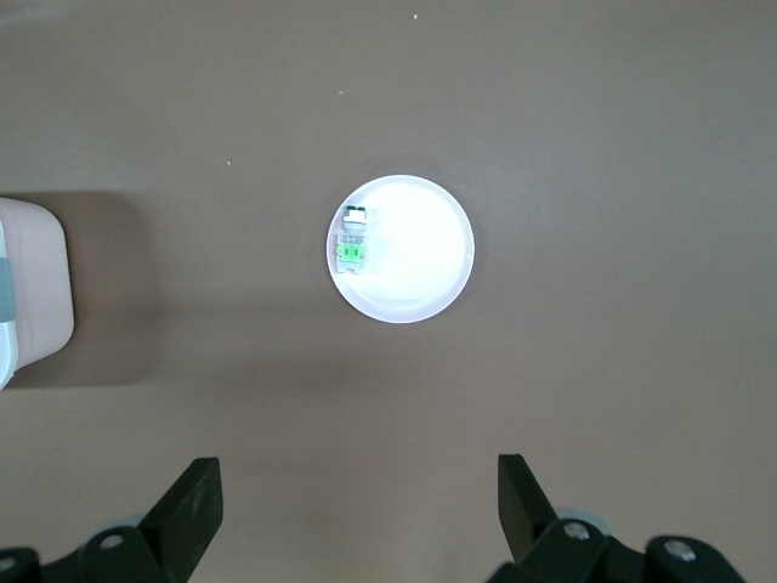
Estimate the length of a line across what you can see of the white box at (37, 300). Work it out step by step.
Actual size ≈ 18.8 cm
Edge pixels: (37, 204), (37, 360)
Size in the image = 360 - 204 = 156 px
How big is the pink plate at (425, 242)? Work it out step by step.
Actual size ≈ 18.6 cm
Edge pixels: (400, 175), (400, 323)
Size in the image = 323 - 175 = 148 px
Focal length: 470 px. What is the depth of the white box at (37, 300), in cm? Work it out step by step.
Distance = focal length · actual size / size in the image = 470 · 18.8 / 156 = 56.6 cm
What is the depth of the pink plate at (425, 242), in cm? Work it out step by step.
Distance = focal length · actual size / size in the image = 470 · 18.6 / 148 = 59.1 cm
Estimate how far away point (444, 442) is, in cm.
63.1
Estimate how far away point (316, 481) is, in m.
0.640
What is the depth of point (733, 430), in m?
0.624
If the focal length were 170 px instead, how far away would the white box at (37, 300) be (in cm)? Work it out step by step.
Distance = focal length · actual size / size in the image = 170 · 18.8 / 156 = 20.5 cm
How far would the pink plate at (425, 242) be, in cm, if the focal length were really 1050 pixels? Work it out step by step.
Distance = focal length · actual size / size in the image = 1050 · 18.6 / 148 = 132.0 cm
